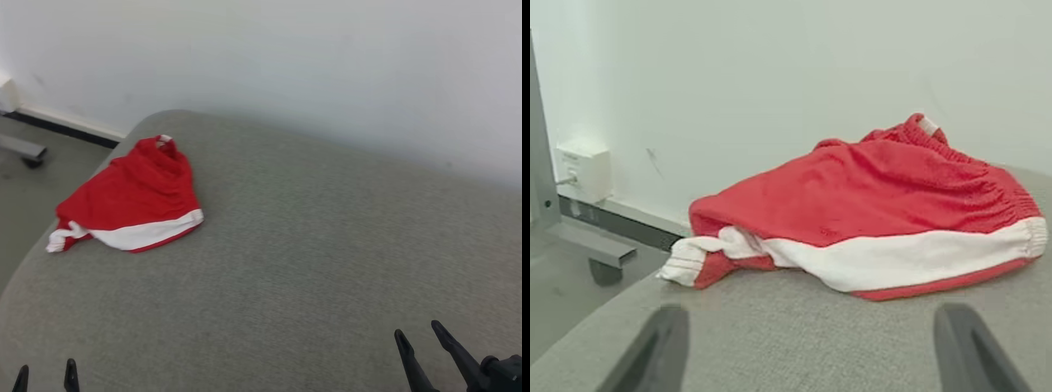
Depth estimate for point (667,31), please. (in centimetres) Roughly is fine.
94 centimeters
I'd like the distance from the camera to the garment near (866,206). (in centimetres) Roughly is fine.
39 centimeters
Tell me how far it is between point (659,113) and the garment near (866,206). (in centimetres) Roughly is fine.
66 centimeters
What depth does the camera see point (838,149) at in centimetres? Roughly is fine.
45 centimeters
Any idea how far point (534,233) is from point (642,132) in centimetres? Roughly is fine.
26 centimeters
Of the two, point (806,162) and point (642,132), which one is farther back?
Point (642,132)
